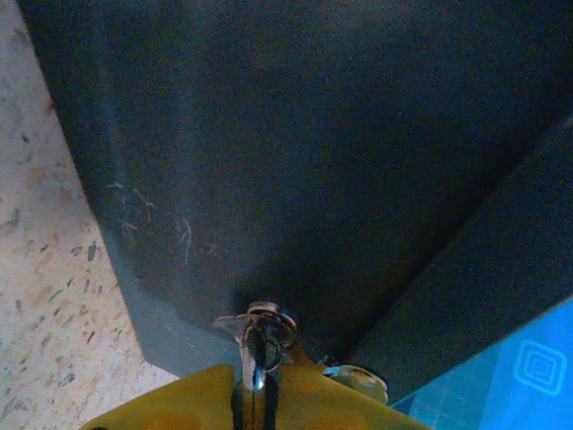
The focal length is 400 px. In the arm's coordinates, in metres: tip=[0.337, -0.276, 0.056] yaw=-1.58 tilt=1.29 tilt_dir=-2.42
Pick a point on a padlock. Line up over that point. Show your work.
Padlock: pixel (256, 339)
Where the gripper would land: (90, 311)
Gap right in the image ≈ 0.009 m
Gap up in the image ≈ 0.018 m (as if seen from straight overhead; perspective puts the point's pixel below the landing spot)
Image right, in the arm's axes = (cos(yaw), sin(yaw)) = (cos(-1.58), sin(-1.58)) = (-0.009, -1.000)
Image up, in the arm's axes = (-sin(yaw), cos(yaw)) = (1.000, -0.009)
Move = gap right * image right + gap up * image up = 0.009 * (-0.009, -1.000) + 0.018 * (1.000, -0.009) = (0.018, -0.009) m
New position = tip + move = (0.337, -0.276) + (0.018, -0.009) = (0.355, -0.285) m
Length of the move = sqrt(0.018^2 + (-0.009)^2) = 0.02012 m
Lined up before moving (within 0.02 m)? 0.02012 >= 0.02, so no
